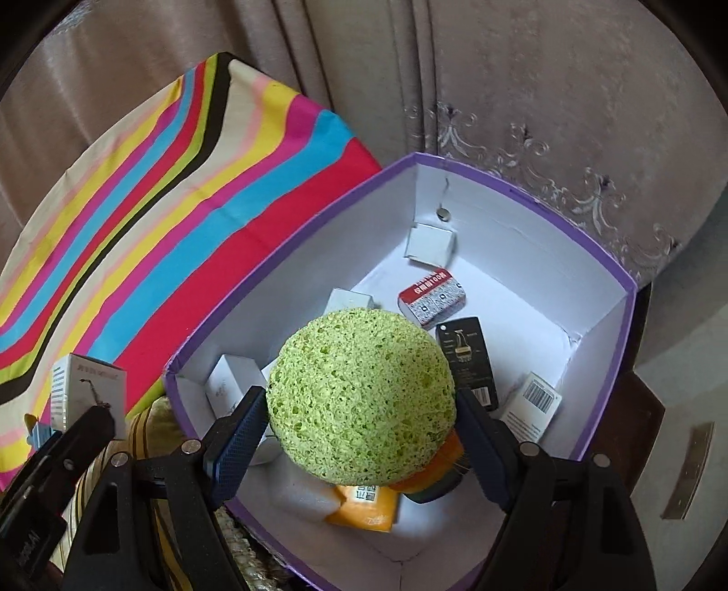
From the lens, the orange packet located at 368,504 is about 18.3 centimeters away.
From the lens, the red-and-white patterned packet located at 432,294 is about 25.8 centimeters away.
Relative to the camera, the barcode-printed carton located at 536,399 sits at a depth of 18.6 centimeters.
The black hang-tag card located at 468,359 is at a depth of 21.4 centimeters.
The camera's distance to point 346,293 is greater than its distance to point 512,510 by 21.9 centimeters.
